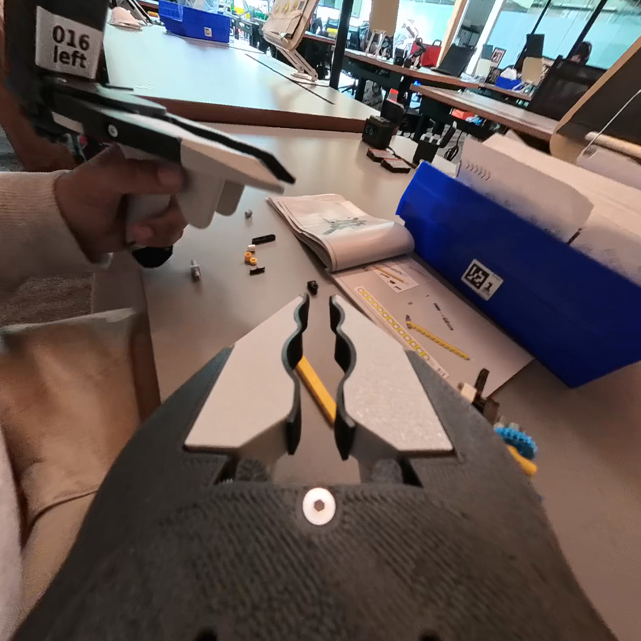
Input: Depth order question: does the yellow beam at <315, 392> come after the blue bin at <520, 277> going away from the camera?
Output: nope
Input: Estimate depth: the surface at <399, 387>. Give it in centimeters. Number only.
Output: 8
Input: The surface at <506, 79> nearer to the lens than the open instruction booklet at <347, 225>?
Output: nope
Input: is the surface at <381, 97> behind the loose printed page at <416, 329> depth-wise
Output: yep
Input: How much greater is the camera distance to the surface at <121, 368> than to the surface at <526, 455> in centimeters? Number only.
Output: 8
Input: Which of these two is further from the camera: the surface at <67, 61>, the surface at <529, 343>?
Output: surface at <529, 343>
